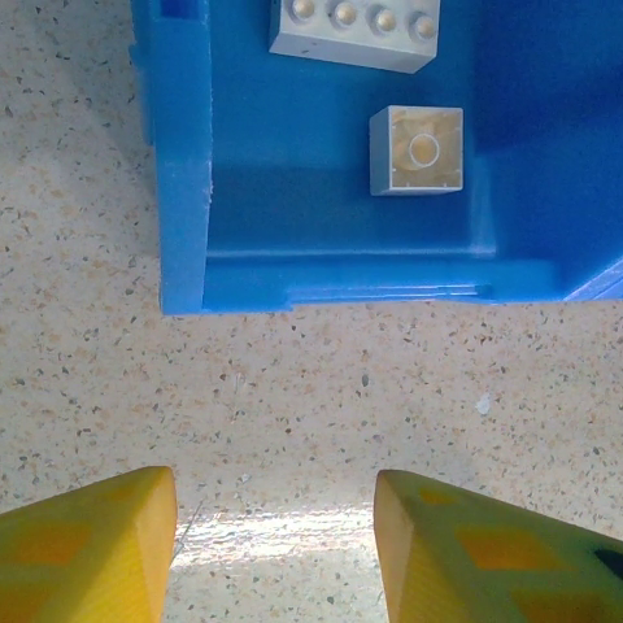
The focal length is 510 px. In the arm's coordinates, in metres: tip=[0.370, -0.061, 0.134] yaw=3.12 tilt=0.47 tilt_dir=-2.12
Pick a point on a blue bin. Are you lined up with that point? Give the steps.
Blue bin: at (566, 87)
Going straight down, the gripper lands at: (203, 374)
Offset right in the image ≈ 0.120 m
Offset up in the image ≈ 0.107 m
Image right, in the arm's axes = (cos(yaw), sin(yaw)) = (cos(3.12), sin(3.12)) = (-1.000, 0.022)
Image up, in the arm's axes = (-sin(yaw), cos(yaw)) = (-0.022, -1.000)
Move = offset right × image right + offset up × image up = 0.120 × (-1.000, 0.022) + 0.107 × (-0.022, -1.000) = (-0.122, -0.104) m
New position = tip + move = (0.370, -0.061) + (-0.122, -0.104) = (0.248, -0.165) m
Length of the move = √((-0.122)² + (-0.104)²) = 0.160 m
Lined up (within 0.02 m)? 0.160 ≥ 0.02, so no
